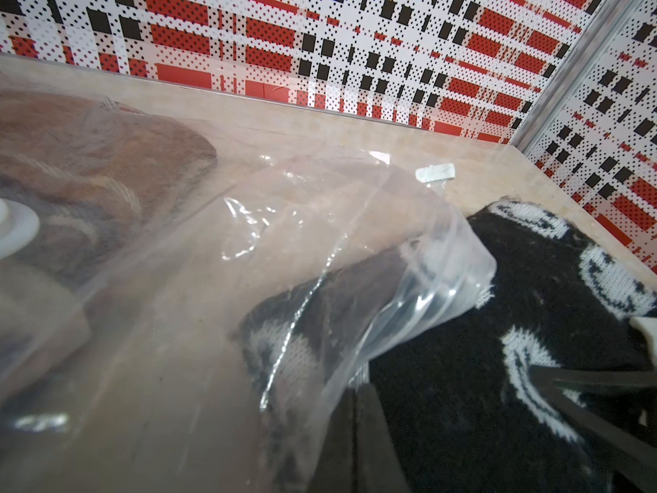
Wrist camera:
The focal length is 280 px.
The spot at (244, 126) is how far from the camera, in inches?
14 inches
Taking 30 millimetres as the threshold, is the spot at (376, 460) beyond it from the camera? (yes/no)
yes
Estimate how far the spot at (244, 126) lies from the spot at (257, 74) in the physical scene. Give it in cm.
15 centimetres
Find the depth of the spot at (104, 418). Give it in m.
0.15 metres
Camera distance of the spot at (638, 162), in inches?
17 inches
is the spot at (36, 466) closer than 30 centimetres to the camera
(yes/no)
yes
